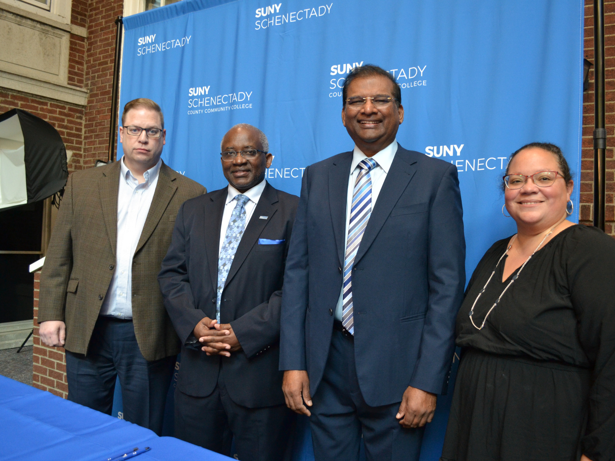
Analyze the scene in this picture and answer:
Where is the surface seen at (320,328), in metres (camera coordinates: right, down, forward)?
(0.05, 0.33, 1.55)

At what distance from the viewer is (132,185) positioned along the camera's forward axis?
2.24 metres

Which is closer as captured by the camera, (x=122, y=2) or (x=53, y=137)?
(x=53, y=137)

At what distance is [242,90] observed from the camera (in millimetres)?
2888

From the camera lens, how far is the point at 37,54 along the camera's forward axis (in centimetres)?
547

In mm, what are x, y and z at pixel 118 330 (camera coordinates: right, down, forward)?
(-854, 456, 2102)

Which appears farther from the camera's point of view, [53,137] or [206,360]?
[53,137]

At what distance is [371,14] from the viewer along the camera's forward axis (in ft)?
7.83

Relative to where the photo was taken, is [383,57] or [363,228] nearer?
[363,228]

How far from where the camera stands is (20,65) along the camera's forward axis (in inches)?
210

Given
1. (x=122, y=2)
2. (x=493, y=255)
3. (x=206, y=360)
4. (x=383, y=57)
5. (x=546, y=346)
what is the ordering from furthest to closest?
(x=122, y=2), (x=383, y=57), (x=206, y=360), (x=493, y=255), (x=546, y=346)

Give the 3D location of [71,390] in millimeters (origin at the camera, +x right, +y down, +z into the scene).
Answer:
(-1100, 748, 2170)

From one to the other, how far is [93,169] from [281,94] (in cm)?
111

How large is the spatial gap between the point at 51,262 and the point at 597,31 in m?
2.62

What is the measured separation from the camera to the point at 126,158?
7.36ft

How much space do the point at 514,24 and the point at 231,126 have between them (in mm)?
1678

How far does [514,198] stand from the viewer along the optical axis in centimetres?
141

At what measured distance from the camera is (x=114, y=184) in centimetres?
222

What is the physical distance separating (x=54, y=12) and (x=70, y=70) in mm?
685

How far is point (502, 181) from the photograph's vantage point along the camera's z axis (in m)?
1.96

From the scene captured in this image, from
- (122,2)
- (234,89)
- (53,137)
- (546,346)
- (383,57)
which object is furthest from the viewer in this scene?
(122,2)

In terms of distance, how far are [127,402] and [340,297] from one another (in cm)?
125

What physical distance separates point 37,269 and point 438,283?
3283 millimetres
